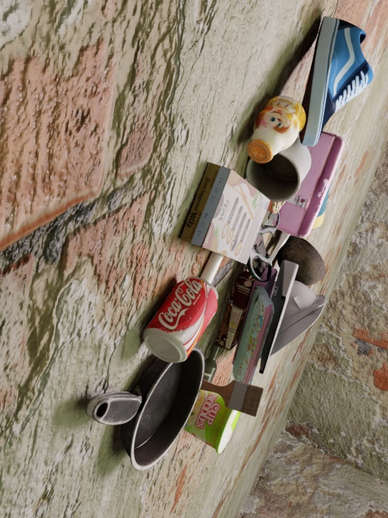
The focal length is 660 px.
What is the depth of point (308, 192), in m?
1.16
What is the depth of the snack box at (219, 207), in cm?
88.7
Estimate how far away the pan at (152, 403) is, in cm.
85.4
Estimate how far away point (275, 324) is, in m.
1.22
